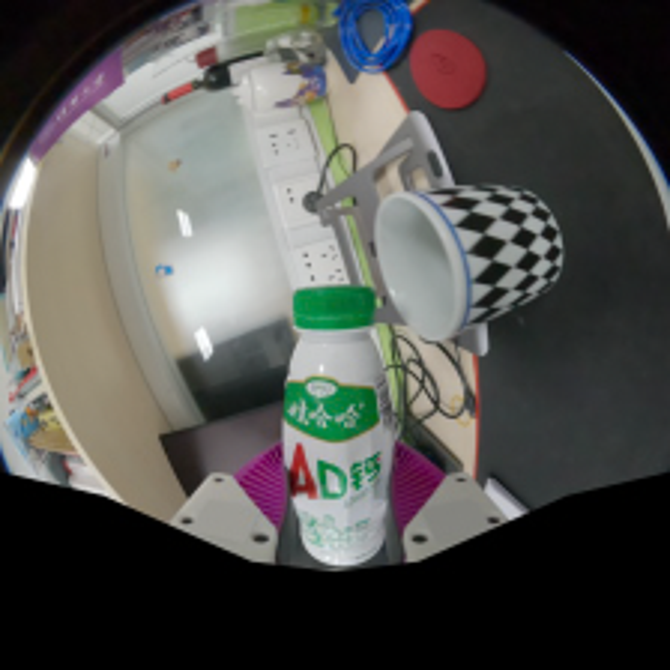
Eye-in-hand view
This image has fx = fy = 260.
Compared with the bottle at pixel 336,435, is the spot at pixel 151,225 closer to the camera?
nope
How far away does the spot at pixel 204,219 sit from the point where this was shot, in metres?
Its depth is about 0.373m.
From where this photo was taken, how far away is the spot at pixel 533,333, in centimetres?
Approximately 15.1cm.
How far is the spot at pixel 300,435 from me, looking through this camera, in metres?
0.098m, roughly.
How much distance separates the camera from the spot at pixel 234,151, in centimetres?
Depth: 35.0cm.
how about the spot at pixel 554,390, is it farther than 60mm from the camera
yep
